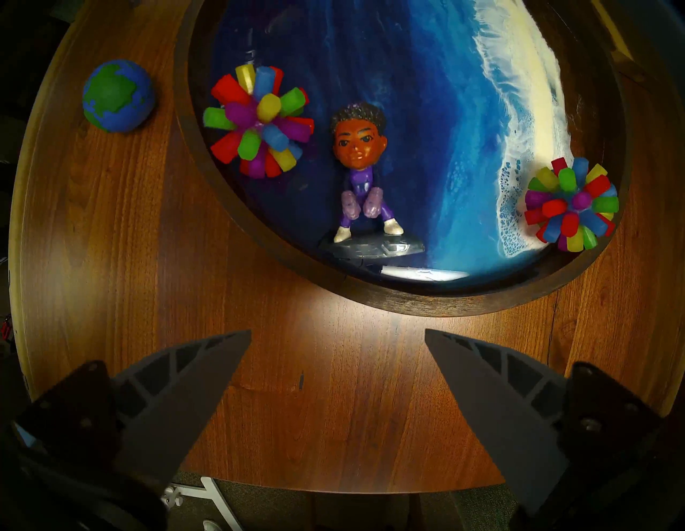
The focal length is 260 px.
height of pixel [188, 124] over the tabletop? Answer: 1.8 inches
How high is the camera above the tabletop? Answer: 8.8 inches
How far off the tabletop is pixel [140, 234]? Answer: 0.0 inches
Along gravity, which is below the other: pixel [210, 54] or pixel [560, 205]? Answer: pixel [210, 54]
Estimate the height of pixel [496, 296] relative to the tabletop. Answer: 2.0 inches
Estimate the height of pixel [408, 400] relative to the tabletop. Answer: 0.0 inches
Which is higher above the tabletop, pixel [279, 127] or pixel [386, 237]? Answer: pixel [279, 127]
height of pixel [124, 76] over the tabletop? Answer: 2.1 inches
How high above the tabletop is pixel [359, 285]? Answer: 1.9 inches
